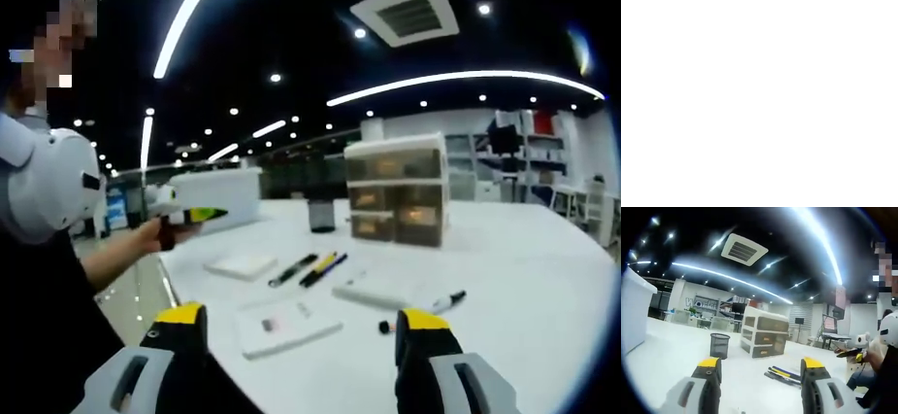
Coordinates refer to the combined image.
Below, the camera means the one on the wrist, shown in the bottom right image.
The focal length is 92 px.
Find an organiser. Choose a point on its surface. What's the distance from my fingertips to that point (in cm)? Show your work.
Where the fingertips would meet: pixel (759, 351), depth ~ 12.4 cm
Organiser: pixel (765, 332), depth ~ 41.9 cm
Forward = object depth - fingertip depth = 41.9 - 12.4 = 29.5 cm
Right of the fingertips ~ 1.9 cm
Down from the fingertips ~ 2.2 cm
Distance = sqrt(forward**2 + right**2 + down**2) = sqrt(29.5**2 + 1.9**2 + 2.2**2) = 29.6 cm
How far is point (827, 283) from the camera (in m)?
0.798
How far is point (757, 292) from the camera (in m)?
5.332
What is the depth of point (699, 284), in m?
4.142
